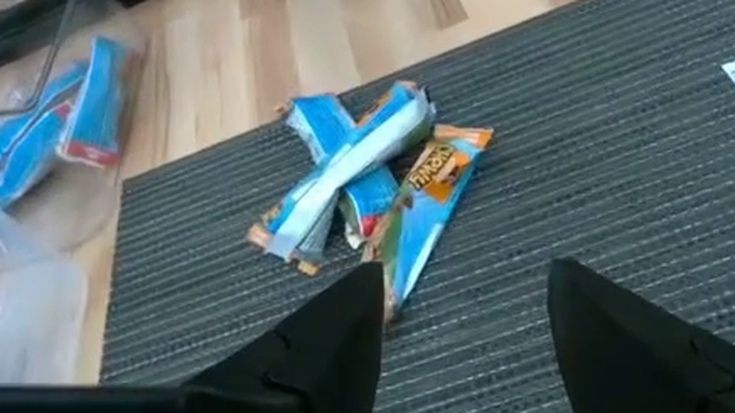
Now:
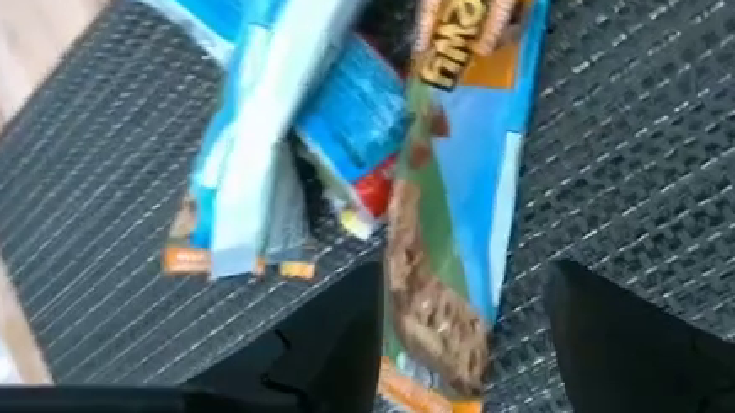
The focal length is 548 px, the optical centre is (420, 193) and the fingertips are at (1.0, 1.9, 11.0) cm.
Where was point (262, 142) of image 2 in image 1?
[329, 187]
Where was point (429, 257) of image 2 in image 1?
[384, 255]
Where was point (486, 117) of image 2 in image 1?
[429, 210]
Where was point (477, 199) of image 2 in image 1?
[412, 246]
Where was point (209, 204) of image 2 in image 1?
[289, 208]
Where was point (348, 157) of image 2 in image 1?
[364, 206]
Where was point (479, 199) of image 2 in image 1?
[413, 246]
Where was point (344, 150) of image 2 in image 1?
[364, 203]
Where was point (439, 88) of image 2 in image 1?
[413, 187]
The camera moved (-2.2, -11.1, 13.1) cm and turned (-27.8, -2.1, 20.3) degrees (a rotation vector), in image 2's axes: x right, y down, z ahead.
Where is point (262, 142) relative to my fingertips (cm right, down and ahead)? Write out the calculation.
Match in image 1: (329, 187)
Lens distortion: small
Corrected for the turn = (329, 187) rotated by (27.8, 2.1, -20.3) degrees = (293, -61)
Parallax in y = -61 - 142 = -203 px
Pixels from centre = -61 - 193 = -254 px
Depth = (focal length × move down - pixels from centre × move ahead) / parallax = (548 × (-11.1) - (-254) × 13.1) / (-203) = (-6082.8 - (-3327.4)) / (-203) = -2755.4 / (-203) = 13.6 cm
Right of the camera = (x - centre x) × depth / focal length = (262 - 420) × 13.6 / 548 = -3.9 cm
Down from the camera = (y - centre y) × depth / focal length = (142 - 193) × 13.6 / 548 = -1.3 cm
Offset = (right, down, depth) - fingertips = (-3.9, -1.3, 13.6) - (1.0, 1.9, 11.0) = (-4.9, -3.2, 2.6) cm
If I closed now, would that point be between the fingertips? no
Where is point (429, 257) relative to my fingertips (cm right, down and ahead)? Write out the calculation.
Match in image 1: (384, 255)
Lens distortion: small
Corrected for the turn = (384, 255) rotated by (27.8, 2.1, -20.3) degrees = (378, -9)
Parallax in y = -9 - 257 = -266 px
Pixels from centre = -9 - 193 = -202 px
Depth = (focal length × move down - pixels from centre × move ahead) / parallax = (548 × (-11.1) - (-202) × 13.1) / (-266) = (-6082.8 - (-2646.2)) / (-266) = -3436.6 / (-266) = 12.9 cm
Right of the camera = (x - centre x) × depth / focal length = (429 - 420) × 12.9 / 548 = 0.2 cm
Down from the camera = (y - centre y) × depth / focal length = (257 - 193) × 12.9 / 548 = 1.5 cm
Offset = (right, down, depth) - fingertips = (0.2, 1.5, 12.9) - (1.0, 1.9, 11.0) = (-0.8, -0.4, 1.9) cm
If I closed now, would that point be between the fingertips? no
